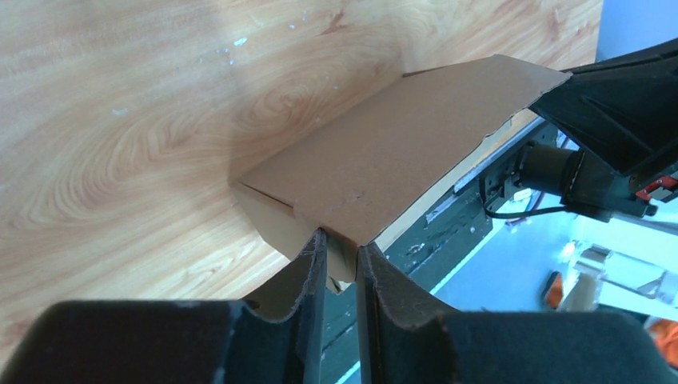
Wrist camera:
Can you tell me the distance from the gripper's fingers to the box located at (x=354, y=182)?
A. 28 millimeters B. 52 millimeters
A

